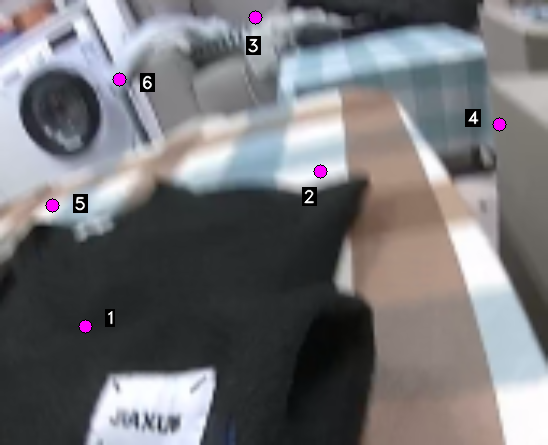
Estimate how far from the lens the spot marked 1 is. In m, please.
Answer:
~0.288 m
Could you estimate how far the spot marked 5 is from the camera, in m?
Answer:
~0.636 m
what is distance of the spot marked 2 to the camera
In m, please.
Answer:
~0.426 m
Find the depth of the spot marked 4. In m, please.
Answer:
~0.397 m
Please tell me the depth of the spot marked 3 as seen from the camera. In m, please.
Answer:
~2.472 m
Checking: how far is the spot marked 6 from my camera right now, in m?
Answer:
~1.853 m
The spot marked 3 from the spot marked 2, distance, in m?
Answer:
~2.375 m
